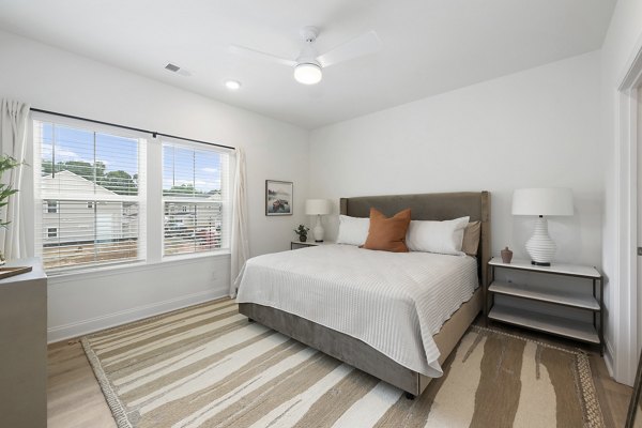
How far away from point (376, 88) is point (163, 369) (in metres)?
3.57

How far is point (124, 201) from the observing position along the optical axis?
3.00 metres

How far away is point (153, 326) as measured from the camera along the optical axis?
285 cm

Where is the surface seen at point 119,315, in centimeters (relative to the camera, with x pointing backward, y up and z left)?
(-288, -107, 213)

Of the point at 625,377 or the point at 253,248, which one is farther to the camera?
the point at 253,248

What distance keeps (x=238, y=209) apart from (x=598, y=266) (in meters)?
4.05

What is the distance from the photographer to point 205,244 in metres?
3.73

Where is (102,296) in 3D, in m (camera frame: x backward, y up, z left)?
(-2.77, -0.84, 2.23)

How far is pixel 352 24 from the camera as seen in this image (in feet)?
7.13

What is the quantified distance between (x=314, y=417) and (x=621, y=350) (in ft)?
7.13

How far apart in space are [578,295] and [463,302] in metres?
1.08

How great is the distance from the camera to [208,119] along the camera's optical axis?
142 inches

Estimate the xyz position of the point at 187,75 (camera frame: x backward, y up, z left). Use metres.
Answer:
(-3.03, 1.54, 1.48)

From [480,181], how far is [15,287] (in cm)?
398

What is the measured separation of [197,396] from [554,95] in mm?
4147

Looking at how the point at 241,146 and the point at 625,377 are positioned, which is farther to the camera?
the point at 241,146

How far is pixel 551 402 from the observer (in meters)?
1.71

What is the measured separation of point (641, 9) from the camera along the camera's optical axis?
1495 millimetres

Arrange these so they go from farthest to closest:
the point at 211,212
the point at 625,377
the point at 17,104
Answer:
the point at 211,212, the point at 17,104, the point at 625,377

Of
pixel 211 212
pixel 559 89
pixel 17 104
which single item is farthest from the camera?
pixel 211 212

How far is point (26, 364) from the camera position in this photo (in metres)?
1.31

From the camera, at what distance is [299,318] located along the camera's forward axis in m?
2.35

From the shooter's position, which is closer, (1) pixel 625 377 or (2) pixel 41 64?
(1) pixel 625 377
